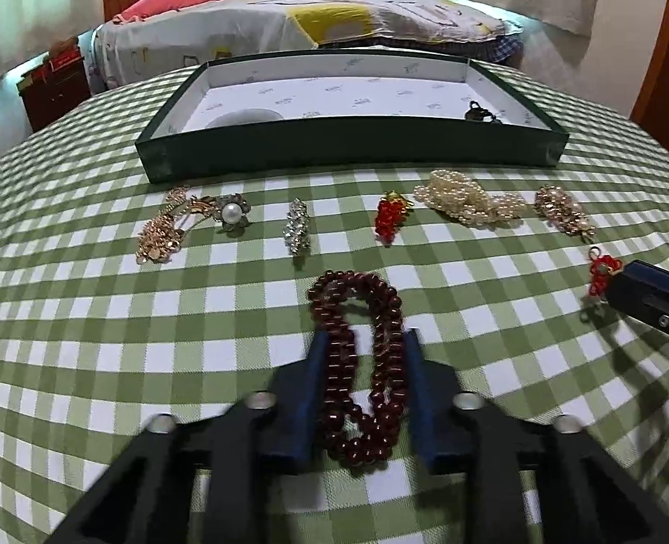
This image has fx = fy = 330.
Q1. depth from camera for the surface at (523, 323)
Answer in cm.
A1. 13.5 cm.

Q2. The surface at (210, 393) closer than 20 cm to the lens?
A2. Yes.

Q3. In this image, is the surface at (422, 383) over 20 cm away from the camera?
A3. No.

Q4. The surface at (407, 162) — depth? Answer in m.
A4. 0.218 m or so.

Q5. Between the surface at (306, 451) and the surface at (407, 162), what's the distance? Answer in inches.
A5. Straight line: 7.8 in.

